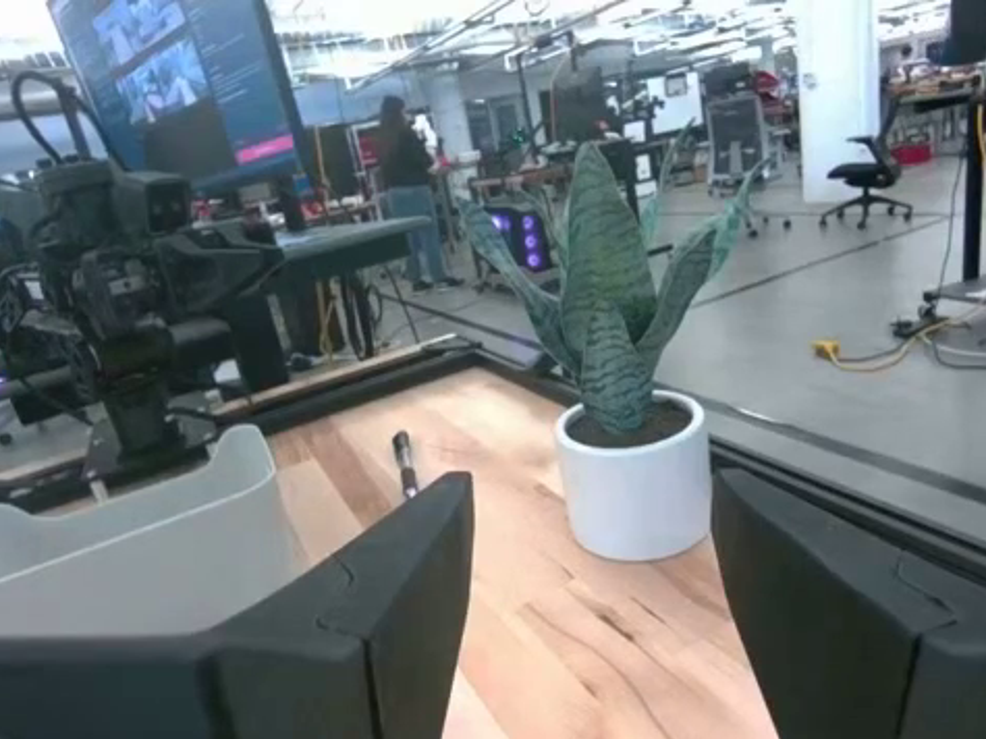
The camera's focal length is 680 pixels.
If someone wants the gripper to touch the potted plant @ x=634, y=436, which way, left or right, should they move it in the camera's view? right
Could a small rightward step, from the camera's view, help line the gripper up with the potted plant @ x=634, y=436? yes
